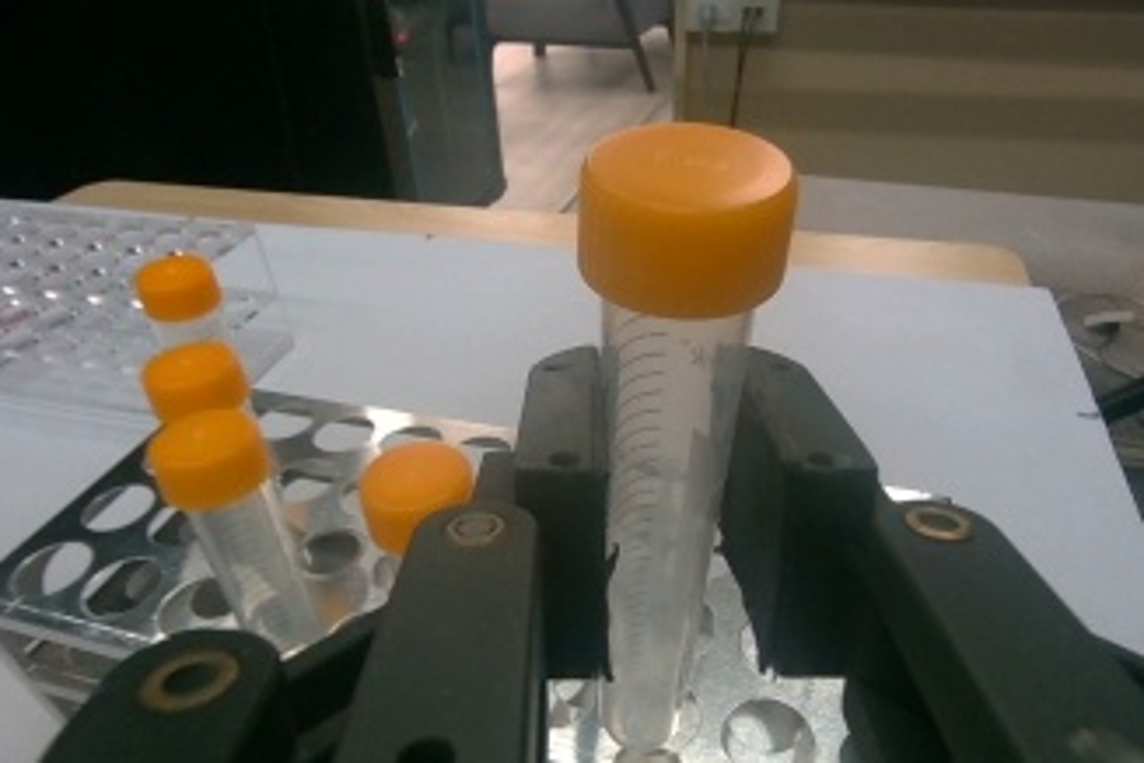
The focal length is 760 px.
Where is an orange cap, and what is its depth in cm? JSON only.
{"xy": [421, 477], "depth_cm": 13.8}
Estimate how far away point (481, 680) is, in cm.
5.6
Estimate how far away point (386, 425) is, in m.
0.24
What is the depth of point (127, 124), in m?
1.20
